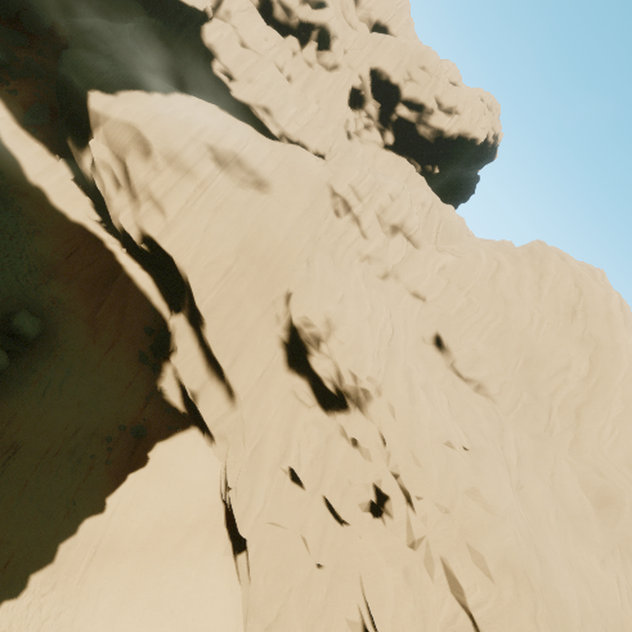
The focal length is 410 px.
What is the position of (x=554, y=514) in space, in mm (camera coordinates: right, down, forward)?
(11286, 9483, 20796)

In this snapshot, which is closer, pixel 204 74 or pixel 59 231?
pixel 59 231

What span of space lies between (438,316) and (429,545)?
13.1 metres

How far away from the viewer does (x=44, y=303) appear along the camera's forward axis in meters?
19.3

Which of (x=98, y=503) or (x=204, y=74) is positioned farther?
(x=204, y=74)

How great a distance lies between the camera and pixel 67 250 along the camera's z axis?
22.1m

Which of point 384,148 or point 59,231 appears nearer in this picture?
point 59,231

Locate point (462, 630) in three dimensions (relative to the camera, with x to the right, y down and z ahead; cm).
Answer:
(548, 1188, 1612)

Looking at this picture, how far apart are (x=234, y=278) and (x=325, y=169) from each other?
10.1 meters

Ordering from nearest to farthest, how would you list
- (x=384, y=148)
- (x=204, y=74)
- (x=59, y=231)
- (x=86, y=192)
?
(x=59, y=231) → (x=86, y=192) → (x=204, y=74) → (x=384, y=148)

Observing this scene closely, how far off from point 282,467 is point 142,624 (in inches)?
323

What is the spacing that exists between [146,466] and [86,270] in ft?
36.8

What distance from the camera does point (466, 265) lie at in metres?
27.8

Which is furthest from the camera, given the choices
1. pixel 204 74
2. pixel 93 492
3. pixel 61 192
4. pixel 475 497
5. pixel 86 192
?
pixel 204 74

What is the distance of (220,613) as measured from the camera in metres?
16.3

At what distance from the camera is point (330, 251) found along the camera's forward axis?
2602cm

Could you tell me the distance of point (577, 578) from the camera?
61.6 feet

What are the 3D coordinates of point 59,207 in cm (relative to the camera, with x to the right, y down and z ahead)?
(-1529, -645, 2328)

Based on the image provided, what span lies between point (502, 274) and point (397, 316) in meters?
8.12

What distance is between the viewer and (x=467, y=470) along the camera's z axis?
1928cm

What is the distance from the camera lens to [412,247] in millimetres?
28613

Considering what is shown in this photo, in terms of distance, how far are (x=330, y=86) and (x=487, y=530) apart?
32051 mm

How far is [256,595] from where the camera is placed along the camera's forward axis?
16676mm
